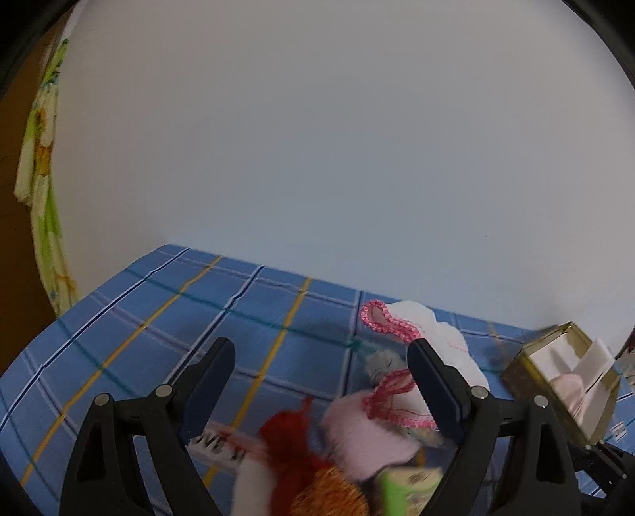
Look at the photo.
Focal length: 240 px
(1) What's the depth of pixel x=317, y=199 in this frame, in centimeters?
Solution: Roughly 31.3cm.
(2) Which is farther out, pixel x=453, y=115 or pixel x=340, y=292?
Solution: Pixel x=340, y=292.
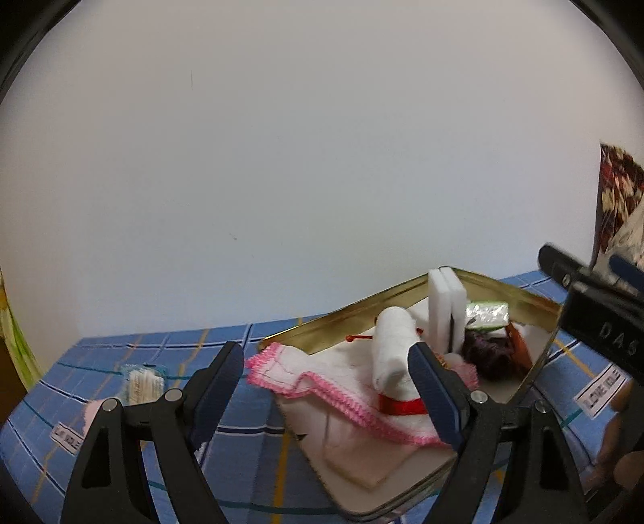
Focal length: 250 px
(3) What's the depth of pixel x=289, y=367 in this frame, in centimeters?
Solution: Roughly 18.5cm.
